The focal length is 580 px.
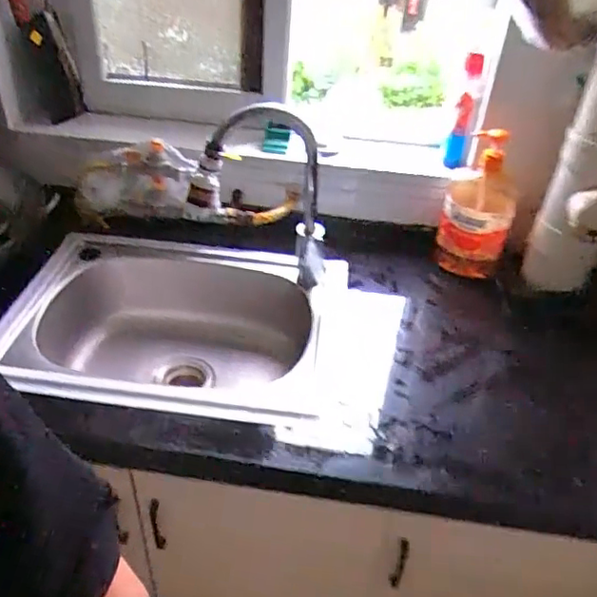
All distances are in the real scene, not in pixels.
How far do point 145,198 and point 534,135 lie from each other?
2.586ft

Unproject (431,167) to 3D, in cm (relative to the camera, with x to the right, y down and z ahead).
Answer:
(24.2, -24.0, 106.1)

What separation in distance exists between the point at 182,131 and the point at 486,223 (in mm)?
604

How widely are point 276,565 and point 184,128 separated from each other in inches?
31.97

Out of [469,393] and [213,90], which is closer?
[469,393]

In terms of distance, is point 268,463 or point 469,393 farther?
point 469,393

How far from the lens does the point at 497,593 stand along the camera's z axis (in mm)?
852

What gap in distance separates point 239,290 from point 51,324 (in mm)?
351

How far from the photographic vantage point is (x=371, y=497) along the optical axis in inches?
29.25

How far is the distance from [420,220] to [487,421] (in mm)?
439

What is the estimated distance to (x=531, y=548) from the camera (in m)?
0.788

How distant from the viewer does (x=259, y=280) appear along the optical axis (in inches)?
41.57

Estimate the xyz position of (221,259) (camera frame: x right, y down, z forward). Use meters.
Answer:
(-0.141, -0.073, 1.055)

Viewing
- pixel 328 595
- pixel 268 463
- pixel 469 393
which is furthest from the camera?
pixel 328 595

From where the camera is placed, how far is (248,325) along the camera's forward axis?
1077 mm

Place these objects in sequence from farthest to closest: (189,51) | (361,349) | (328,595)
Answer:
(361,349)
(189,51)
(328,595)

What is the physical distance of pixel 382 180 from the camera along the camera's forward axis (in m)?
1.069

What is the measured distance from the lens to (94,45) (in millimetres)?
1061

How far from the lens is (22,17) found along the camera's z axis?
100.9 centimetres

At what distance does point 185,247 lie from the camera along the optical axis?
1.059 metres

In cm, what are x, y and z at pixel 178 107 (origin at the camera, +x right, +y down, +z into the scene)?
(-23.5, -37.3, 111.7)

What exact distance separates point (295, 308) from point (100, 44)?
61.5cm

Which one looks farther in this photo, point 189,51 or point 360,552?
point 189,51
